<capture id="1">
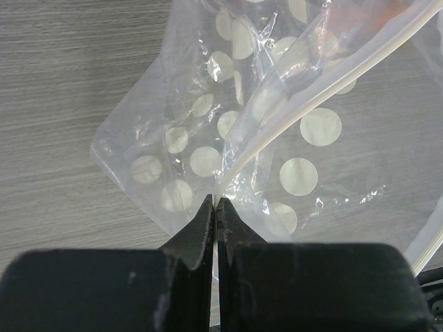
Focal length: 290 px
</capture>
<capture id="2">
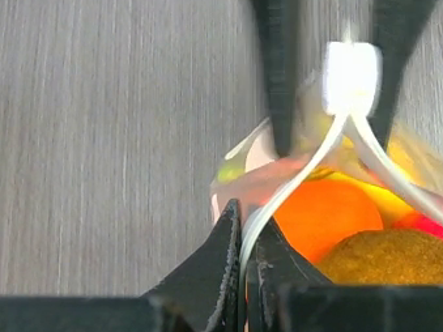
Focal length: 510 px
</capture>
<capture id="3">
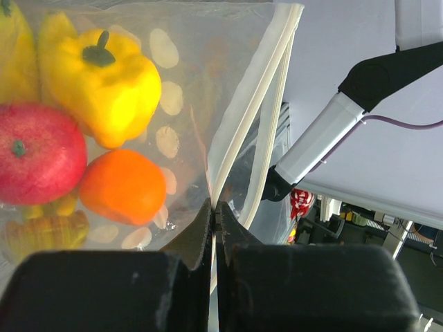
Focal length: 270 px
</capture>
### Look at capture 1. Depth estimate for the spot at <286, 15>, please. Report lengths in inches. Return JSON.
{"answer_in": 10.9}

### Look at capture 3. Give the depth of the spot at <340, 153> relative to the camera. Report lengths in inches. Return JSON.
{"answer_in": 31.7}

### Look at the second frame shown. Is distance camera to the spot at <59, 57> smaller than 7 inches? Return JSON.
{"answer": false}

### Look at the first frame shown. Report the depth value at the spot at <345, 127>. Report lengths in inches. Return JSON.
{"answer_in": 12.7}

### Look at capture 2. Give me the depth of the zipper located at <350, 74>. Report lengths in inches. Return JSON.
{"answer_in": 4.5}

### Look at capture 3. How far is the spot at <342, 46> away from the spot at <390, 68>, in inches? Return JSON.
{"answer_in": 12.0}

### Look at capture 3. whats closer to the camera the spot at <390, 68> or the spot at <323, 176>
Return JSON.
{"answer": "spot at <390, 68>"}

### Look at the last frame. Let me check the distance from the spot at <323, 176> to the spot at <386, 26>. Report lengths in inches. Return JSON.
{"answer_in": 18.3}

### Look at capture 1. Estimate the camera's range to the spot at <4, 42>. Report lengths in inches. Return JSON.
{"answer_in": 9.1}

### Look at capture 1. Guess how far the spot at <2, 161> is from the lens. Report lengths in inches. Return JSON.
{"answer_in": 10.1}

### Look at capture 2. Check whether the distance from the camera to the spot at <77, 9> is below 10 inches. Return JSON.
{"answer": false}

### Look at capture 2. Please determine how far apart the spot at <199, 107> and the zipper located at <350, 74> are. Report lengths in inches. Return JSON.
{"answer_in": 11.4}

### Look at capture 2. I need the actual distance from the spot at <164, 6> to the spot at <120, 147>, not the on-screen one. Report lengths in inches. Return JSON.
{"answer_in": 4.7}

